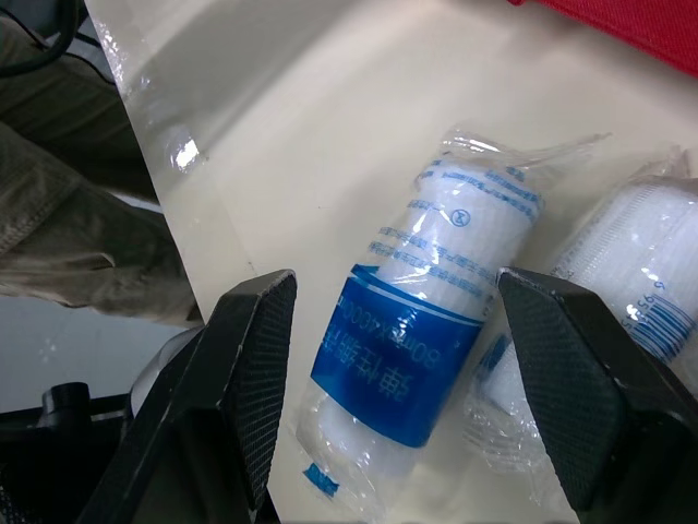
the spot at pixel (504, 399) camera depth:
10.2 centimeters
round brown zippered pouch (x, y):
no round brown zippered pouch in this image
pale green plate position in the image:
not in view
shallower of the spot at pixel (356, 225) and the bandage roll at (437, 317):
the bandage roll at (437, 317)
